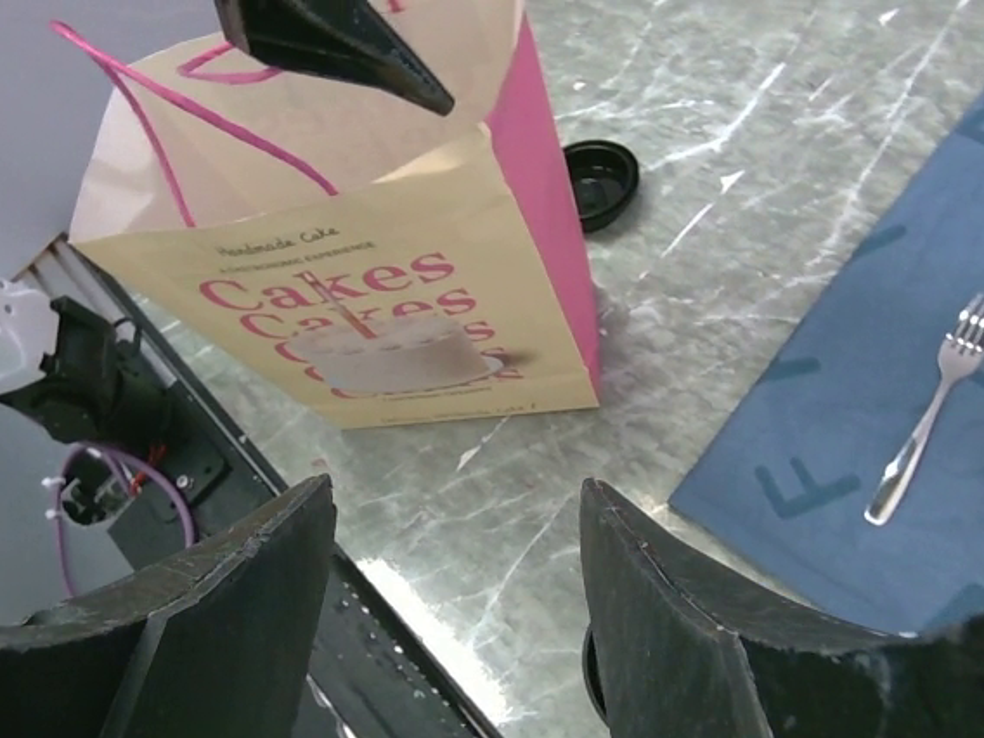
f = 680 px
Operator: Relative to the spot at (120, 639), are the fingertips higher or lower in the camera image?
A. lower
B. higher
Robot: B
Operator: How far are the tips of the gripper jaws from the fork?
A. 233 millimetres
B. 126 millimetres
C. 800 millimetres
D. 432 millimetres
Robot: D
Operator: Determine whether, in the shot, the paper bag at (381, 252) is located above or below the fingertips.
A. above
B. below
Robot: A
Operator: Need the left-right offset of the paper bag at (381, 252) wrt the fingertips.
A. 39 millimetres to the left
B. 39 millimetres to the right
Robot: A
